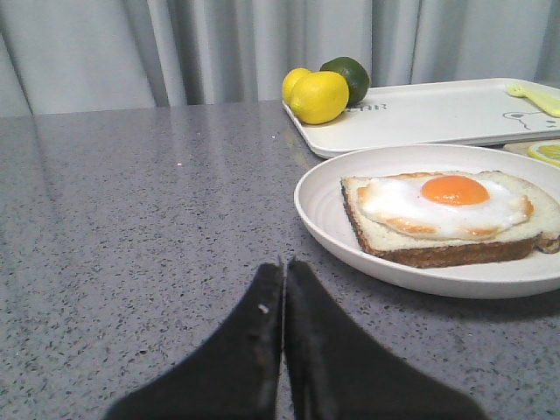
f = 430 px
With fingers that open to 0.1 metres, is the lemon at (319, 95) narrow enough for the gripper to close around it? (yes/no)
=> yes
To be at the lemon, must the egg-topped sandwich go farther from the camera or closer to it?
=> farther
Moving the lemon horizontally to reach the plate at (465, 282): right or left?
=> right
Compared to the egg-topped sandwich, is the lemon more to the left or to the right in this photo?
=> left
